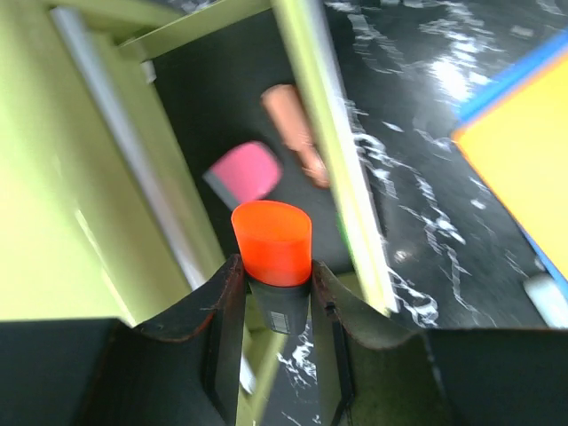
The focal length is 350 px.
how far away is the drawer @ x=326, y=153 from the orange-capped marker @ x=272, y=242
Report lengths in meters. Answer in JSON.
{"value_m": 0.126}

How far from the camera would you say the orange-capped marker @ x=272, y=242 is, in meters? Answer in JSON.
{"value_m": 0.111}

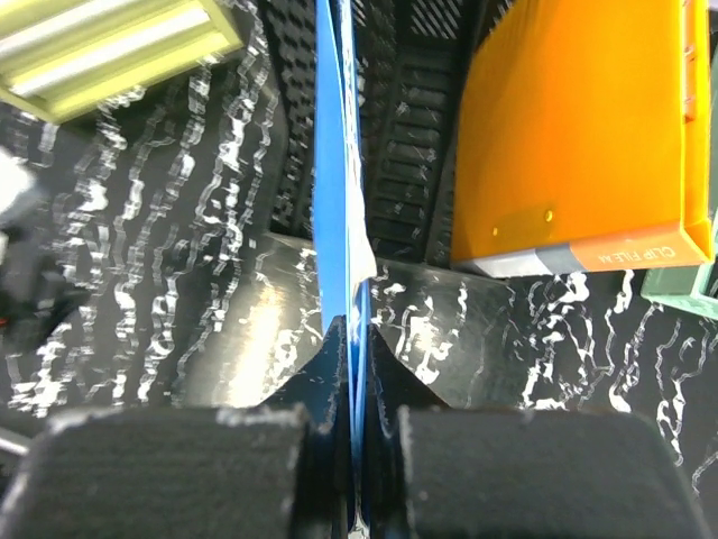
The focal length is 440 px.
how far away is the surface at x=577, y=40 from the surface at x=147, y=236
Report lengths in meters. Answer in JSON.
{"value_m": 0.505}

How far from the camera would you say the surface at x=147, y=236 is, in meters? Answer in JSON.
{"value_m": 0.555}

